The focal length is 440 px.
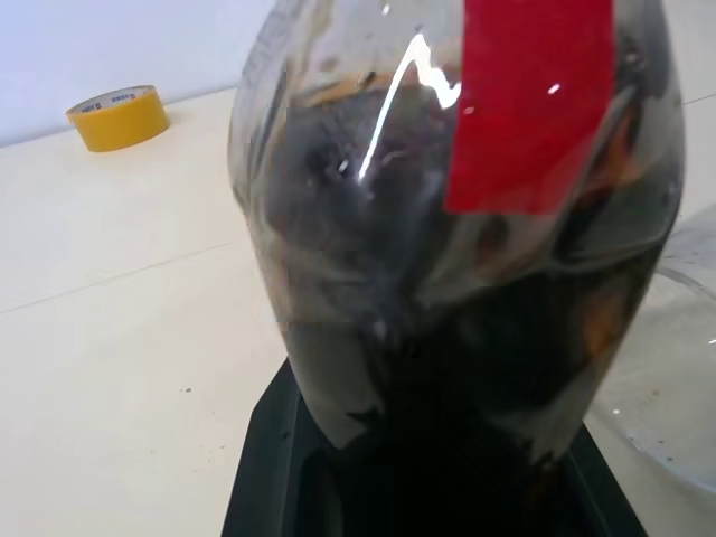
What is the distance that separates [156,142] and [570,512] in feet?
1.580

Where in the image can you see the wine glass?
[671, 368]

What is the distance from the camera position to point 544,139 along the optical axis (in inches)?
5.05

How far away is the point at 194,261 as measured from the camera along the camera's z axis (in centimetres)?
25.6

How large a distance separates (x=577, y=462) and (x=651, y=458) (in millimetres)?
94

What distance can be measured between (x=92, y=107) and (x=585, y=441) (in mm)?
529

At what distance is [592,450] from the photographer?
6.7 cm

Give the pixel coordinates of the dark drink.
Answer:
(446, 337)

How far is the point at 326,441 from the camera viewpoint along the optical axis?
63 millimetres

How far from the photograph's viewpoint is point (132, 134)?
0.442 metres

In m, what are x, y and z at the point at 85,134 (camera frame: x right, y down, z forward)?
(-0.272, -0.131, 0.437)

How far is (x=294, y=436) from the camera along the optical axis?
2.42 inches

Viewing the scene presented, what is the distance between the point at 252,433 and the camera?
0.210ft

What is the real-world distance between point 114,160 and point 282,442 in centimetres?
44.2

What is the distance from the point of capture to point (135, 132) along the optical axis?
0.443m

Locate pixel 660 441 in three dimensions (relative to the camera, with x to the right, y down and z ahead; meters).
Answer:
(0.094, 0.055, 0.136)
